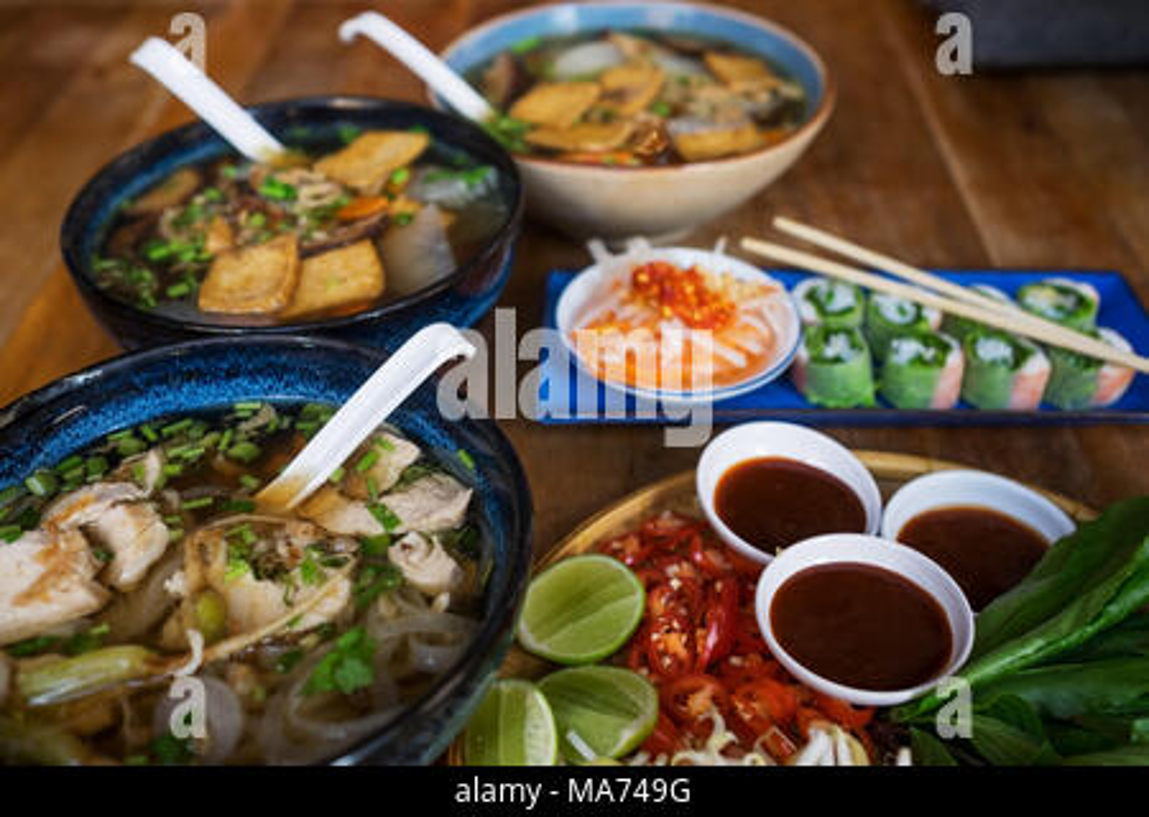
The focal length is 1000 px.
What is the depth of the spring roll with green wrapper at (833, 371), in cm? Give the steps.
Opposite edges: (791, 367), (873, 367)
Actual size ~ 3.7 cm
Size in pixels = 873 - 791 = 82 px
Distance from the camera = focal length * actual size / size in pixels = 1000 * 3.7 / 82 = 45.1 cm
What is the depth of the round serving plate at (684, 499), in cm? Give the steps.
Opposite edges: (446, 764), (1092, 510)
Actual size ~ 27.1 cm
Size in pixels = sqrt((1092 - 446)**2 + (764 - 510)**2) = 694 px
Distance from the camera = focal length * actual size / size in pixels = 1000 * 27.1 / 694 = 39.0 cm
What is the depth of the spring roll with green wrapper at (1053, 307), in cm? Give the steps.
Opposite edges: (1017, 290), (1098, 317)
Actual size ~ 4.2 cm
Size in pixels = sqrt((1098 - 1017)**2 + (317 - 290)**2) = 85 px
Distance from the camera = focal length * actual size / size in pixels = 1000 * 4.2 / 85 = 49.4 cm
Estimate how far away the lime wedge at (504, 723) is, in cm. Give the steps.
Opposite edges: (460, 738), (558, 738)
Actual size ~ 3.0 cm
Size in pixels = 558 - 460 = 98 px
Distance from the camera = focal length * actual size / size in pixels = 1000 * 3.0 / 98 = 30.6 cm
